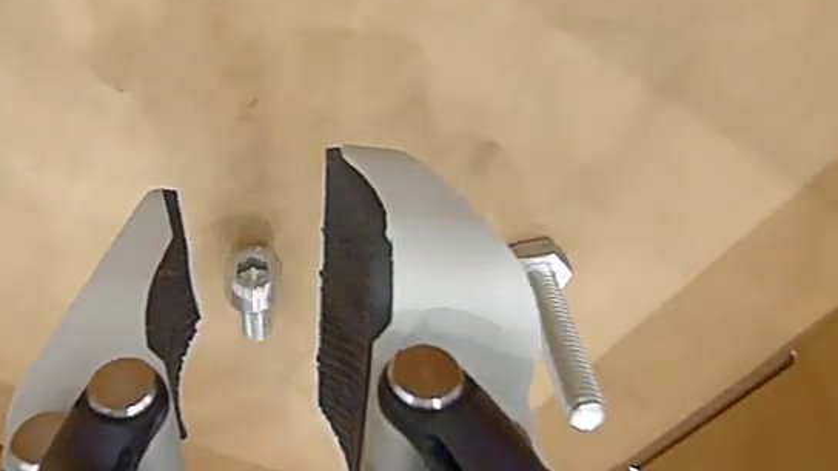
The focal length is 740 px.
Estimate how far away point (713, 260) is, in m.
0.16
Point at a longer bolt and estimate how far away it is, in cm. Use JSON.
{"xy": [564, 330], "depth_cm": 14.2}
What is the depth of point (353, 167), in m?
0.11
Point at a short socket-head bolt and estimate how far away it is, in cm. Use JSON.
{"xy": [254, 290], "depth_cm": 15.2}
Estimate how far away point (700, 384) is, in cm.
18.8
